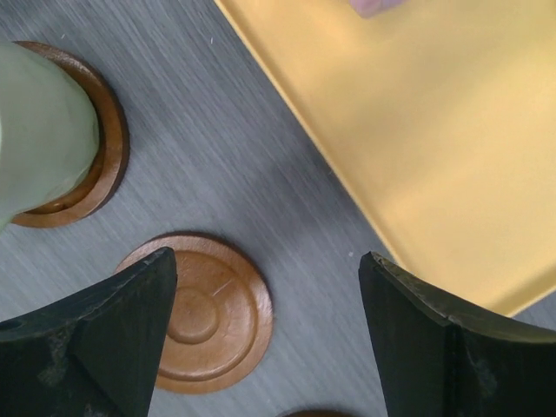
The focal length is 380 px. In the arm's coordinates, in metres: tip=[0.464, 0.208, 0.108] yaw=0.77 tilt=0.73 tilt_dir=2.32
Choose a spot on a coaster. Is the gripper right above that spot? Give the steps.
Coaster: pixel (221, 323)
Spot straight below the gripper: (266, 222)
Offset right in the picture: about -0.030 m
Offset up in the picture: about -0.066 m
Picture right, in the arm's axes = (cos(yaw), sin(yaw)) = (cos(0.77), sin(0.77)) = (0.718, 0.696)
Picture up, in the arm's axes = (-sin(yaw), cos(yaw)) = (-0.696, 0.718)
Move = offset right * picture right + offset up * picture up = -0.030 * (0.718, 0.696) + (-0.066) * (-0.696, 0.718) = (0.024, -0.068) m
New position = tip + move = (0.464, 0.208) + (0.024, -0.068) = (0.488, 0.140) m
Distance to move = sqrt(0.024^2 + (-0.068)^2) = 0.072 m
Lined up (within 0.02 m)? 0.072 >= 0.02, so no
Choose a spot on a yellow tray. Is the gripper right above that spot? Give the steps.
Yellow tray: pixel (474, 125)
Spot straight below the gripper: (266, 222)
Offset right in the picture: about 0.124 m
Offset up in the picture: about 0.059 m
Picture right, in the arm's axes = (cos(yaw), sin(yaw)) = (cos(0.77), sin(0.77)) = (0.718, 0.696)
Picture up, in the arm's axes = (-sin(yaw), cos(yaw)) = (-0.696, 0.718)
Move = offset right * picture right + offset up * picture up = 0.124 * (0.718, 0.696) + 0.059 * (-0.696, 0.718) = (0.048, 0.129) m
New position = tip + move = (0.464, 0.208) + (0.048, 0.129) = (0.512, 0.337) m
Distance to move = sqrt(0.048^2 + 0.129^2) = 0.138 m
Lined up (within 0.02 m)? 0.138 >= 0.02, so no
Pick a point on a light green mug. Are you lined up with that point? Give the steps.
Light green mug: pixel (6, 139)
Spot straight below the gripper: (266, 222)
Offset right in the picture: about -0.096 m
Offset up in the picture: about 0.047 m
Picture right, in the arm's axes = (cos(yaw), sin(yaw)) = (cos(0.77), sin(0.77)) = (0.718, 0.696)
Picture up, in the arm's axes = (-sin(yaw), cos(yaw)) = (-0.696, 0.718)
Move = offset right * picture right + offset up * picture up = -0.096 * (0.718, 0.696) + 0.047 * (-0.696, 0.718) = (-0.102, -0.033) m
New position = tip + move = (0.464, 0.208) + (-0.102, -0.033) = (0.362, 0.175) m
Distance to move = sqrt((-0.102)^2 + (-0.033)^2) = 0.107 m
Lined up (within 0.02 m)? 0.107 >= 0.02, so no
